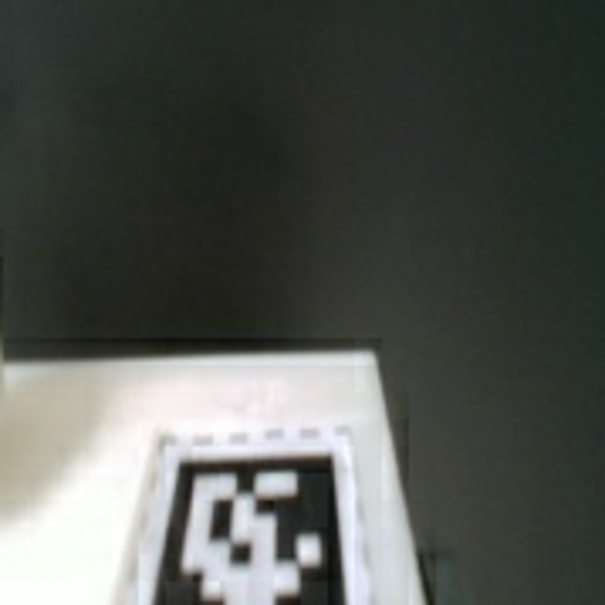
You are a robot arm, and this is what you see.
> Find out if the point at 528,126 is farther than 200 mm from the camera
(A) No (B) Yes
(A)
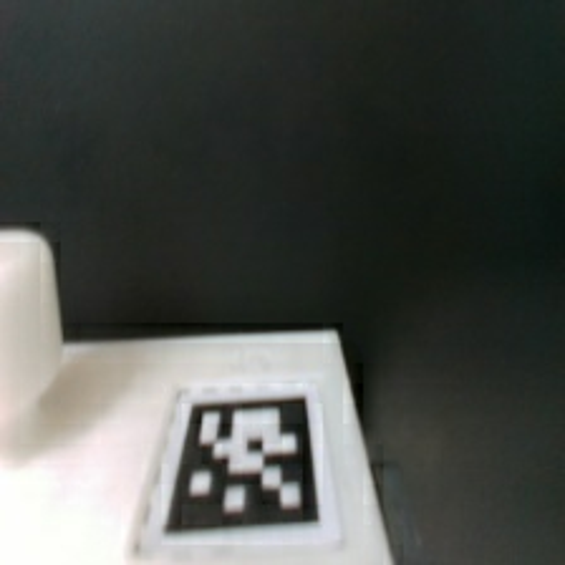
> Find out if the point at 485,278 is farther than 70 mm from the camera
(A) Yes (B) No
(A)
